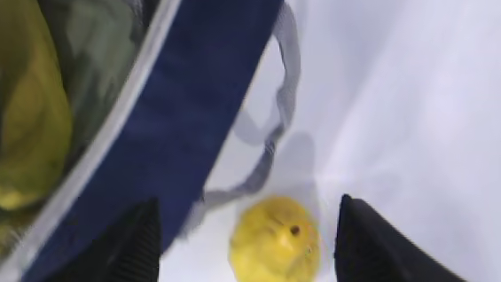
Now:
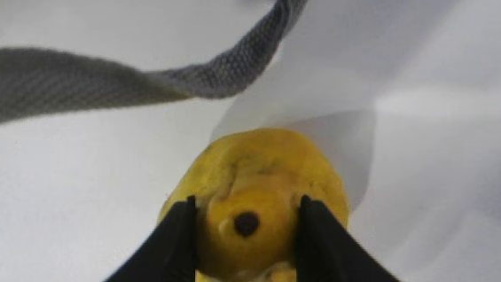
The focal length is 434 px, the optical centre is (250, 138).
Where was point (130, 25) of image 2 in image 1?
[223, 230]
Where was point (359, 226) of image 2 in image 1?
out of view
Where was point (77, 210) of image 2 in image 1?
out of view
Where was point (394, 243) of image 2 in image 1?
out of view
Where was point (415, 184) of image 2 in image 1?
hidden
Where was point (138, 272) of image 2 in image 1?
on the gripper
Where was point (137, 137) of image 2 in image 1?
out of view
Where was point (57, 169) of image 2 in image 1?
out of view
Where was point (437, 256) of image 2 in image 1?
out of view
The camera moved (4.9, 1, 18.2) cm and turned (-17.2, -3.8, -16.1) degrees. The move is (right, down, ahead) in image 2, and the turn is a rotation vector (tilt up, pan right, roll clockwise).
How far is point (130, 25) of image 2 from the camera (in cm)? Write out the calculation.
Same point in image 1: (223, 230)
Lens distortion: small
With the camera's turn undone = (223, 230) rotated by (17.2, 3.8, 16.1) degrees = (246, 93)
Disparity in x = 246 - 130 = 116 px
Pixels from centre = 246 - 250 = -4 px
Depth = (focal length * move right - pixels from centre * move ahead) / disparity = (434 * 4.9 - (-4) * 18.2) / 116 = (2126.6 - (-72.8)) / 116 = 2199.4 / 116 = 19.0 cm
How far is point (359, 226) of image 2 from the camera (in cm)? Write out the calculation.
Same point in image 1: out of view, so can't triangulate
Depth ≈ 18.9 cm
